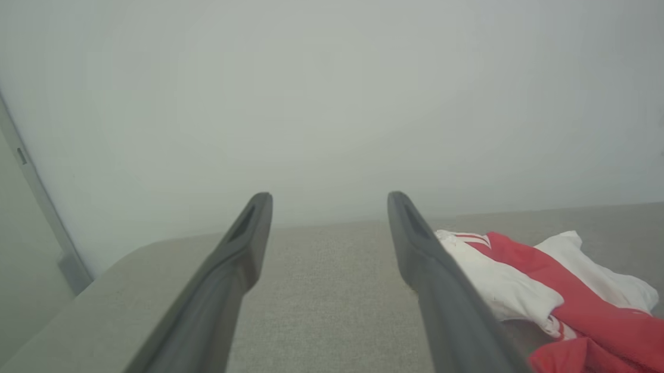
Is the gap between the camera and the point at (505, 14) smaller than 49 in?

Yes

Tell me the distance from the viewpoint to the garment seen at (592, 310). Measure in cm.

20.9 cm

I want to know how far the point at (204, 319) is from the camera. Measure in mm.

64 mm

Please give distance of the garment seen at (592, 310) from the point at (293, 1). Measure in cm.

60.5 cm

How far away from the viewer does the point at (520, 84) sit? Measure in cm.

56.1 cm

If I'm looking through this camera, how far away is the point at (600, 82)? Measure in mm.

550 mm

